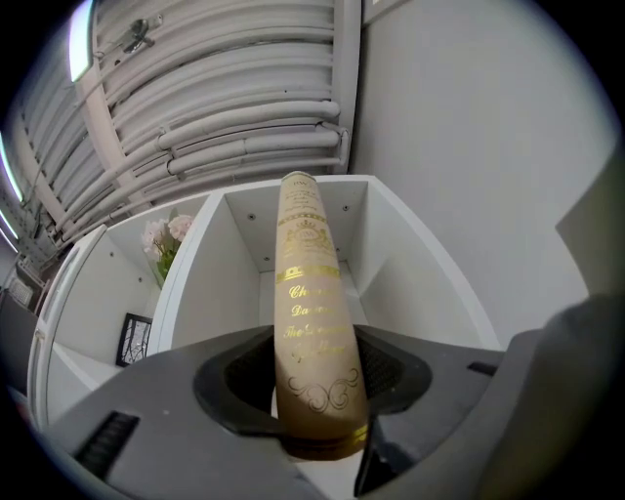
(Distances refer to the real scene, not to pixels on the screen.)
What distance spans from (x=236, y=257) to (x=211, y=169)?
84.5 centimetres

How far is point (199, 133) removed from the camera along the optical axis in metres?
0.531

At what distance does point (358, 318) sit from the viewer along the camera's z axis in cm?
32.0

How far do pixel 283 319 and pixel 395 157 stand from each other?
0.804 meters

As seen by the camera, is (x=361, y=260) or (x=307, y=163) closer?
(x=361, y=260)

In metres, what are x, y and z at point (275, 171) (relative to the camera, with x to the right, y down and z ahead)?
(-0.234, -0.486, 0.838)

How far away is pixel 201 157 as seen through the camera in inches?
24.52

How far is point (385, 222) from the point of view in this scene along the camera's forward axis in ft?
0.733

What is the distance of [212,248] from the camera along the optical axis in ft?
0.574

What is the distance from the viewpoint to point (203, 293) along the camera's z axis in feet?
0.462

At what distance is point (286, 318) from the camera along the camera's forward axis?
0.071 metres

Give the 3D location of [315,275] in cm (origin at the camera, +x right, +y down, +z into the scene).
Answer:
(0.1, 1.5, 8.2)

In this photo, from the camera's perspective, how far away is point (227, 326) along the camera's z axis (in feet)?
0.569

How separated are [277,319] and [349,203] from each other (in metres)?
0.258

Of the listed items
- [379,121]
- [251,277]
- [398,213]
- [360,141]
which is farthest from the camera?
[360,141]

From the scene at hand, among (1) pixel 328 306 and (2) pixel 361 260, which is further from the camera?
(2) pixel 361 260

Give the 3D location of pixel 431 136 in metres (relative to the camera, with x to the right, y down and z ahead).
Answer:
(0.421, -0.407, 0.364)

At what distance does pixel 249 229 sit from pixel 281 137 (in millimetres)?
647

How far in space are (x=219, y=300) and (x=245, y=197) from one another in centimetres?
17.2

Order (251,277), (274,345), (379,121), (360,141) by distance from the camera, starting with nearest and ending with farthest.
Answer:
1. (274,345)
2. (251,277)
3. (379,121)
4. (360,141)

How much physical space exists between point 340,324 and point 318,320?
0.038 feet

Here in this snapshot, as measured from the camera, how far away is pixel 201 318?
126mm

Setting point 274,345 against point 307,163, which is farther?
point 307,163
